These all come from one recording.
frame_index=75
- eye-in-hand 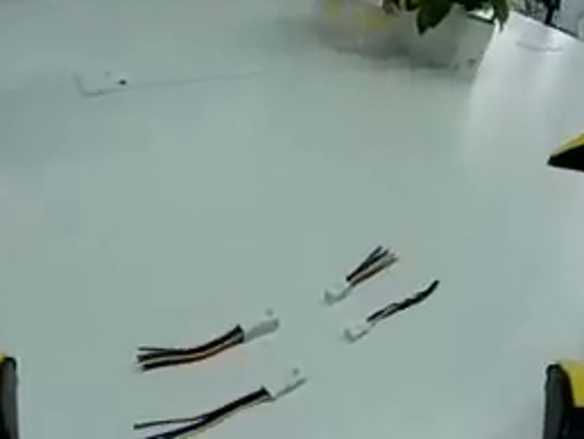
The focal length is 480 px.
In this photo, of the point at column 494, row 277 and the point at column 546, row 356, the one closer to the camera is the point at column 546, row 356.
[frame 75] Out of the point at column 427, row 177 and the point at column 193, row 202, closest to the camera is the point at column 193, row 202.
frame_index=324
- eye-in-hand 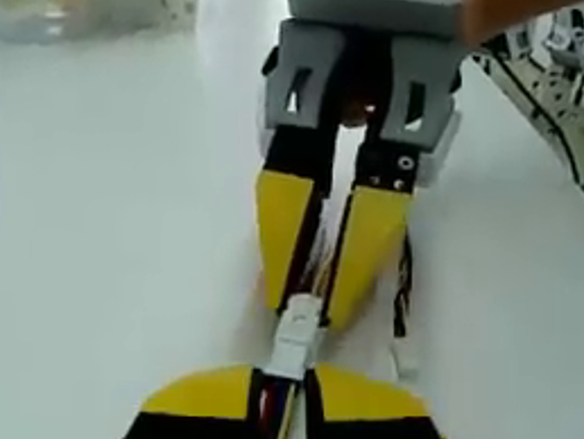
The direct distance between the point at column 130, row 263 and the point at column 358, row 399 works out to 6 in.
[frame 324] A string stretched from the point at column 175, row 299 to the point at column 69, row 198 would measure 4 in.
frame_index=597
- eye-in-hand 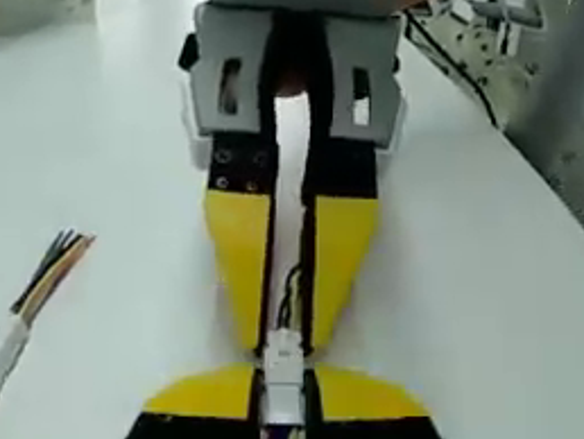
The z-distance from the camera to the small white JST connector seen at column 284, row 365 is 5 in.
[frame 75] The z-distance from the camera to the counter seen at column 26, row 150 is 16 in.
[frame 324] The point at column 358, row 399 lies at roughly 4 in from the camera.
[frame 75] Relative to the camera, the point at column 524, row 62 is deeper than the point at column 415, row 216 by 22 in.
